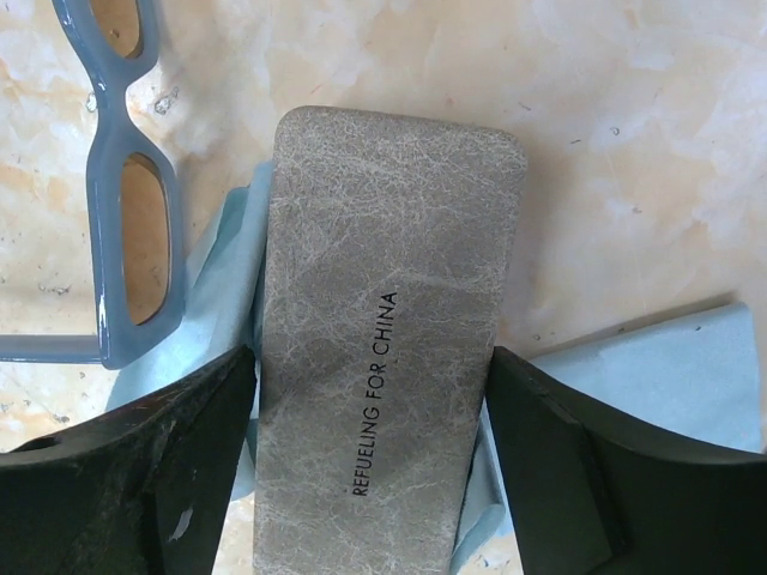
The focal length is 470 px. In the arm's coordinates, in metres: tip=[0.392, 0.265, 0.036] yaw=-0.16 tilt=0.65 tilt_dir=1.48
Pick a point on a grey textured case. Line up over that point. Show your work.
Grey textured case: pixel (392, 216)
Spot straight below the gripper: (371, 355)
Gap right in the image ~ 0.007 m
Gap up in the image ~ 0.045 m
Image right, in the arm's axes = (cos(yaw), sin(yaw)) = (cos(-0.16), sin(-0.16)) = (0.987, -0.159)
Image up, in the arm's axes = (-sin(yaw), cos(yaw)) = (0.159, 0.987)
Move = gap right * image right + gap up * image up = 0.007 * (0.987, -0.159) + 0.045 * (0.159, 0.987) = (0.014, 0.043) m
Target = tip + move = (0.392, 0.265) + (0.014, 0.043) = (0.406, 0.308) m
Distance to move = sqrt(0.014**2 + 0.043**2) = 0.045 m
Already lined up (within 0.02 m)? 0.045 >= 0.02, so no
